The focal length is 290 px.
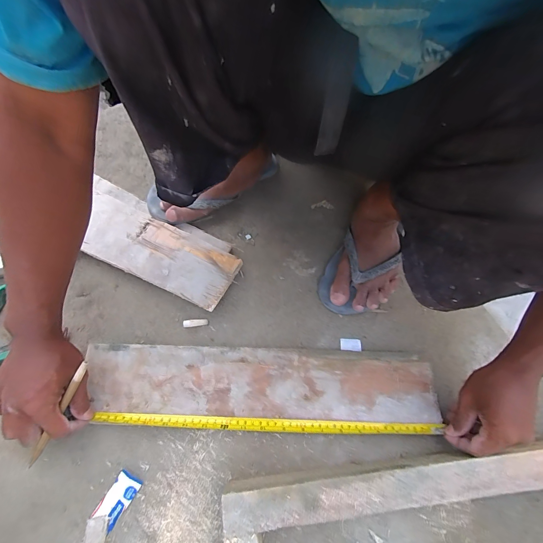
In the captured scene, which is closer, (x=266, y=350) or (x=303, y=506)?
(x=303, y=506)

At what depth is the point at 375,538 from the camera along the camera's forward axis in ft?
1.138

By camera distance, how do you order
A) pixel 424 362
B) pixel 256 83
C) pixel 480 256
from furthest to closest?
pixel 424 362, pixel 480 256, pixel 256 83

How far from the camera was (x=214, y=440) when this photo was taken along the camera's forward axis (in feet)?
1.250

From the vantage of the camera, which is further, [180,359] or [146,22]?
[180,359]

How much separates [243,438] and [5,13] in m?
0.464

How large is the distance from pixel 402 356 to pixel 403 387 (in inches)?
1.71

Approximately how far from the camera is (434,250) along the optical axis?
291mm

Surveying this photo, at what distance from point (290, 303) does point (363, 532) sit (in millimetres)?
302

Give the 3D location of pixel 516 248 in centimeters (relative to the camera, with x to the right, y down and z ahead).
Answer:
(17.2, -1.6, 20.1)

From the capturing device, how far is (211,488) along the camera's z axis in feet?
1.181

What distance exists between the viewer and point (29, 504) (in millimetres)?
354

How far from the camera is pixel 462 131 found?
0.194 metres

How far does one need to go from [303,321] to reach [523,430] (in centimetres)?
27.8

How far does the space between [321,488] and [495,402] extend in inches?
8.59

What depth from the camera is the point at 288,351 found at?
41.8 cm

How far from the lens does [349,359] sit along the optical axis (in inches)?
16.70

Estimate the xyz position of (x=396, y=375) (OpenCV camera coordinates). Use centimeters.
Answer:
(17.9, 14.9, 40.9)

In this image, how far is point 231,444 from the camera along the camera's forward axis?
0.381 meters

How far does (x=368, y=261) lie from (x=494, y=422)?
24.4 cm

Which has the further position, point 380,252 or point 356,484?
point 380,252

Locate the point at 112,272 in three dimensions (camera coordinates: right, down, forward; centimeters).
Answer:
(-26.1, 0.1, 46.8)

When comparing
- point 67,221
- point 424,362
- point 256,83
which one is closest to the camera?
point 256,83
